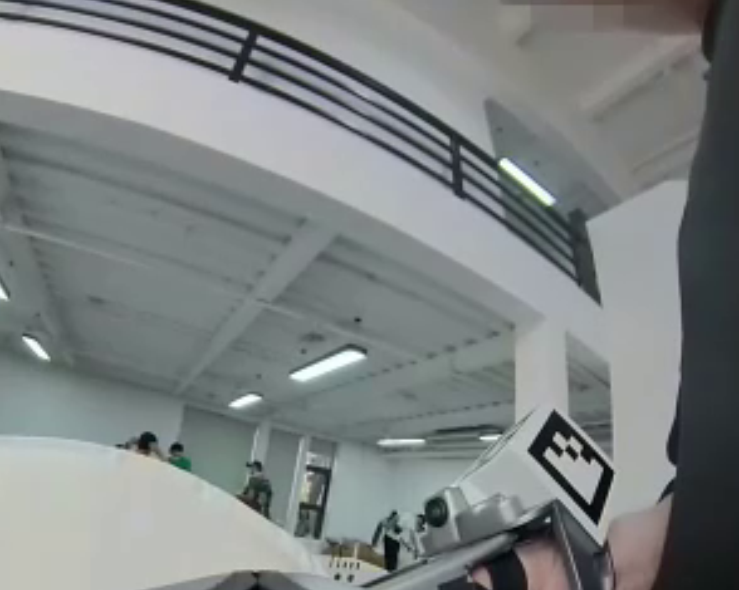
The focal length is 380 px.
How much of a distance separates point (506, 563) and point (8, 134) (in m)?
2.612

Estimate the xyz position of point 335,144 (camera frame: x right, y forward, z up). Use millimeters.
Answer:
(-142, 1909, 749)

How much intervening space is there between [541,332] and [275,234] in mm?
1792

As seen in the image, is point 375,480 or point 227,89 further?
point 375,480

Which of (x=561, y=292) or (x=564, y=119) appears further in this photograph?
(x=564, y=119)

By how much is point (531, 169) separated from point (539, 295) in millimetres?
2910

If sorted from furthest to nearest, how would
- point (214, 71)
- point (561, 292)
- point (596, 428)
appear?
point (596, 428) → point (561, 292) → point (214, 71)

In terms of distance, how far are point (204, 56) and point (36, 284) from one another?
2.742 m

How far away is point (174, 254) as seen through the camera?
8.563ft

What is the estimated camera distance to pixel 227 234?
2.407 m

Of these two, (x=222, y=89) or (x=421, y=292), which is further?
(x=421, y=292)

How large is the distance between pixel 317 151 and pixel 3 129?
1.716 meters

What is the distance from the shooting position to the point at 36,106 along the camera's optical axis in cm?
115.8

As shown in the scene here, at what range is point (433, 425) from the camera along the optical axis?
16.482 feet

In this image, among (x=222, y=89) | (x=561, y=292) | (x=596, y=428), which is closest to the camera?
(x=222, y=89)

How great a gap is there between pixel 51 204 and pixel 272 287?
5.552 feet

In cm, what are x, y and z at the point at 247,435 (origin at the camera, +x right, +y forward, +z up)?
(-158.0, 463.5, -186.8)

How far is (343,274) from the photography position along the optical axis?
9.065 ft

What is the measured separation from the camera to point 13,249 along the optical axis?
92.69 inches

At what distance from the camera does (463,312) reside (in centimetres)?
309.8

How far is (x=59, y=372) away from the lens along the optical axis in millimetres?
3897

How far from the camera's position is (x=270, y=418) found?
15.321 feet

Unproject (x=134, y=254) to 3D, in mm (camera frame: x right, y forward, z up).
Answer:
(-1756, 2581, 389)
